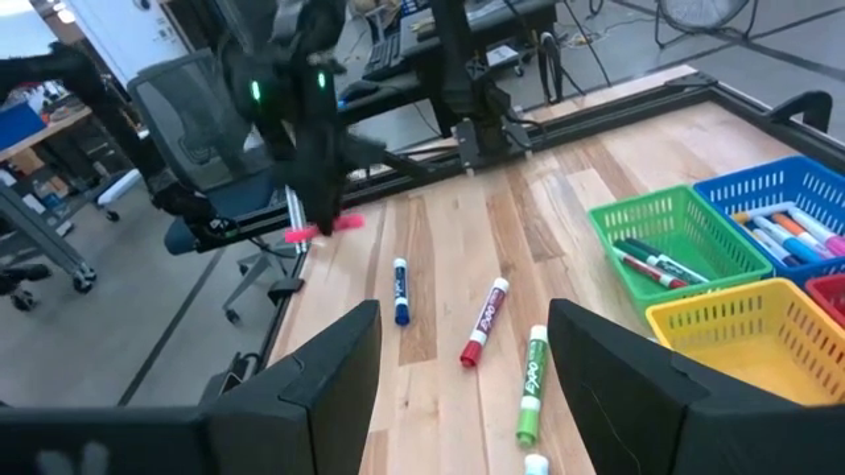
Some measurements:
To look directly at the red basket at pixel (825, 288), should a person facing the camera head-on turn right or left? Left
For the quickest grab of the red basket at pixel (825, 288), should the gripper parked at the left or right edge of the picture be used? Right
